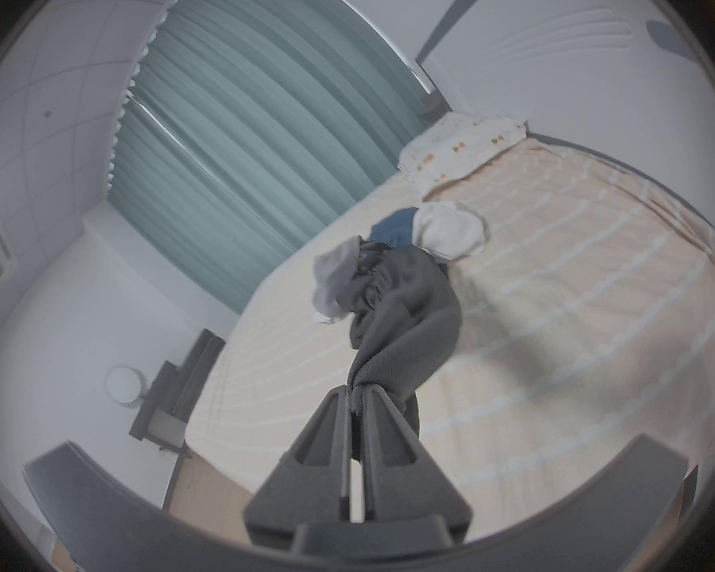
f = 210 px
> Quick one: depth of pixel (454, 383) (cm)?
roughly 26.4 cm
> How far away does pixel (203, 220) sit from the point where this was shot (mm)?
roughly 1779 mm
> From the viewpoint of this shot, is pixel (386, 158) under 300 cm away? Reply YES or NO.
YES
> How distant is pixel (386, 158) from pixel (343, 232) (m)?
roughly 0.768 m
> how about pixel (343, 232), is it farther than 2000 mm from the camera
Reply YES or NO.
NO
